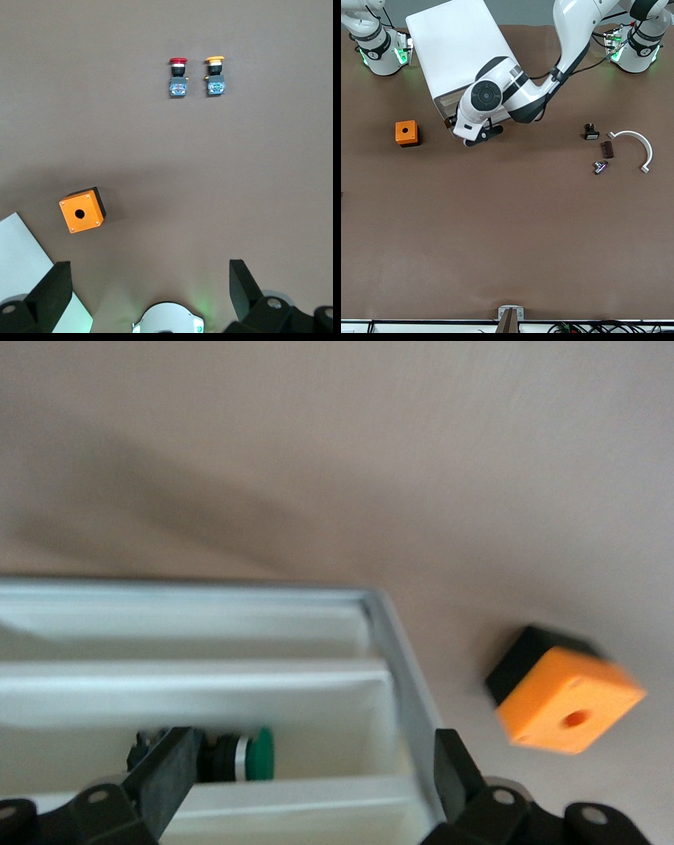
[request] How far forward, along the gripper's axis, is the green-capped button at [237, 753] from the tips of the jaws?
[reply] roughly 0.058 m
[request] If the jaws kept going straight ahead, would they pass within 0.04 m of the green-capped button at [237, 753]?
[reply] no
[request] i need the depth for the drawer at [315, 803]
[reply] roughly 0.167 m
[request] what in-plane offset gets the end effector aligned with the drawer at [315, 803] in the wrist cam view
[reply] right by 0.001 m, down by 0.023 m
